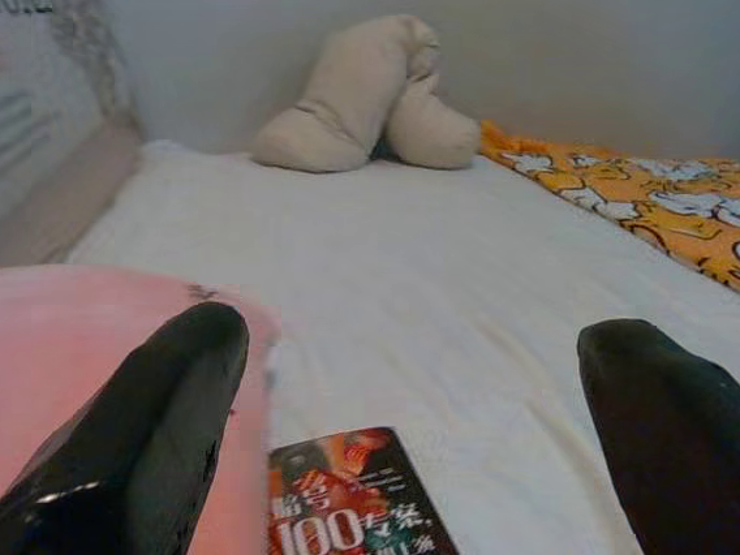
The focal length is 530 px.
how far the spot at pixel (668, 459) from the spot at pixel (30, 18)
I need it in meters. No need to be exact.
0.89 m or so.
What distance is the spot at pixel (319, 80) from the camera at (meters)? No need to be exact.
Approximately 1.09 m.
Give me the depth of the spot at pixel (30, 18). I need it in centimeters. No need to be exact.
The depth is 71 cm.
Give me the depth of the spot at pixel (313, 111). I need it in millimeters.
The depth is 1066 mm.
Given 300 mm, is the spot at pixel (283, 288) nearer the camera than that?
Nope.
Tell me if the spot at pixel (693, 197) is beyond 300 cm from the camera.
Nope.
